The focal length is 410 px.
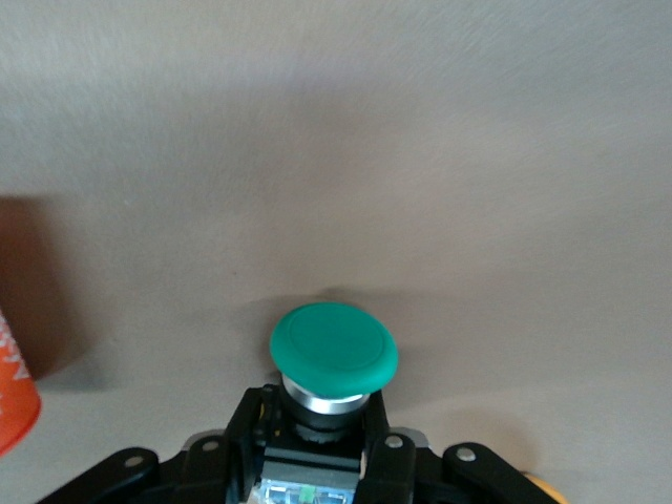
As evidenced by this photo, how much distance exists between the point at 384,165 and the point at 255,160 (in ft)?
0.128

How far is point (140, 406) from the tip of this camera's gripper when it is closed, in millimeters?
71

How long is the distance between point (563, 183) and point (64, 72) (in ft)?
0.490

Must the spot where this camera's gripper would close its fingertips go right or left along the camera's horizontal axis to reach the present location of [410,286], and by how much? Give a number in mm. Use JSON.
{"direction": "right", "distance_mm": 35}

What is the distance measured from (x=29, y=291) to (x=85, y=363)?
3.4cm

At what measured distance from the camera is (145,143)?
12.0cm

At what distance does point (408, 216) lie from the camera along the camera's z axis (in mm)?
130

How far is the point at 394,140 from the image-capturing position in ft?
0.394

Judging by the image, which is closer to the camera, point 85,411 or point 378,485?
point 378,485

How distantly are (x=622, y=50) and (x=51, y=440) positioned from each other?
0.249 m

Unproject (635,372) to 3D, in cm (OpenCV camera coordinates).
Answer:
(11.6, 4.5, 15.8)

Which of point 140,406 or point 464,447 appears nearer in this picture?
point 464,447

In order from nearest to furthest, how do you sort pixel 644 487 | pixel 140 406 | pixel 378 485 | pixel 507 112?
1. pixel 378 485
2. pixel 507 112
3. pixel 140 406
4. pixel 644 487

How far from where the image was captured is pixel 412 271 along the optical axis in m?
0.139

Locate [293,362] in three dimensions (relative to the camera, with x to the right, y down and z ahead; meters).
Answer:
(-0.013, 0.031, 0.118)

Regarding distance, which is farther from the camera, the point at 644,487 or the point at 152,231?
the point at 644,487

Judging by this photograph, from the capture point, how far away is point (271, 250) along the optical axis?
13.5cm

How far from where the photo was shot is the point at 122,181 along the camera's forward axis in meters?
0.125

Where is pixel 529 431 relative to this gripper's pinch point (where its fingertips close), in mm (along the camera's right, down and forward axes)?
(91, 12, 7)

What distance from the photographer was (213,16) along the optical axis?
0.349ft

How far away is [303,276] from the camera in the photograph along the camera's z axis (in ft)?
0.457

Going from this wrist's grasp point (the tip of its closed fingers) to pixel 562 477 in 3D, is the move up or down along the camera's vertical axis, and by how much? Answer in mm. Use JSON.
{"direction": "down", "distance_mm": 38}

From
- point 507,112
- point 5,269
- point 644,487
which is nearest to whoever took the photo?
point 507,112

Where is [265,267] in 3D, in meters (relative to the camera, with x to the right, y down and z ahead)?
(-0.025, 0.004, 0.138)

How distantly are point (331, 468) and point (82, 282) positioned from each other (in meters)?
0.106

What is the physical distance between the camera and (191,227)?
131mm

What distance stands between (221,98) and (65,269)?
8.1 cm
